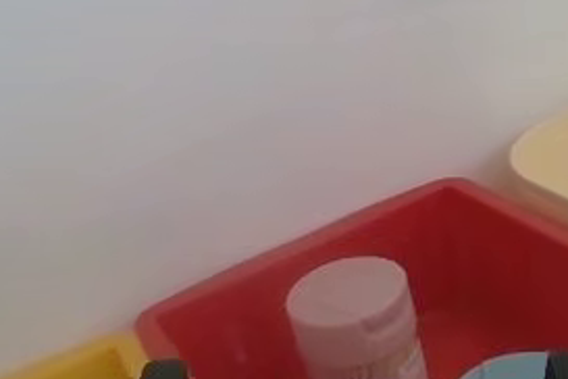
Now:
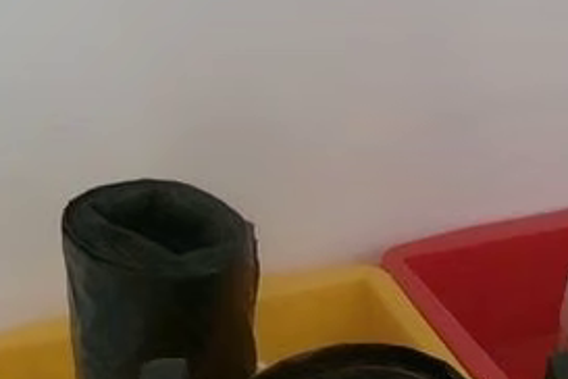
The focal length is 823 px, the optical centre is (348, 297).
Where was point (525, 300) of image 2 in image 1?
hidden
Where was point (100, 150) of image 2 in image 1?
out of view
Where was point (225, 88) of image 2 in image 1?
out of view
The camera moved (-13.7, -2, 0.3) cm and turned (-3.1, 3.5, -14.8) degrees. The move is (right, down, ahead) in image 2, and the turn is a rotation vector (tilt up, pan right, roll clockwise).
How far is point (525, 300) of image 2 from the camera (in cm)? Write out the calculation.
In image 1: hidden, so can't triangulate
Depth by eye ≈ 41.8 cm
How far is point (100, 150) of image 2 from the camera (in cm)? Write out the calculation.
In image 1: out of view, so can't triangulate
Depth by eye ≈ 30.9 cm
